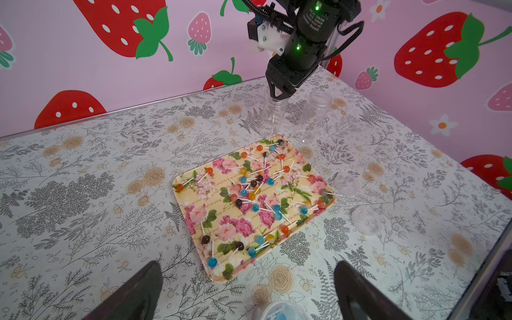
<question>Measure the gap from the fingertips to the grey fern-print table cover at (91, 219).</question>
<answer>372 mm</answer>
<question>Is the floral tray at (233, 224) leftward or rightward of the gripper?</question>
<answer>left</answer>
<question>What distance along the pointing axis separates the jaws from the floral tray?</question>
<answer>191 mm</answer>
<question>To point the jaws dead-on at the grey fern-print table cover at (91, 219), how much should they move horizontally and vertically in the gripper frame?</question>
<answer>left: 289 mm, down: 140 mm</answer>
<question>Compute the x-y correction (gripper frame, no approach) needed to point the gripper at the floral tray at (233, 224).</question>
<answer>left: 30 mm, down: 156 mm</answer>
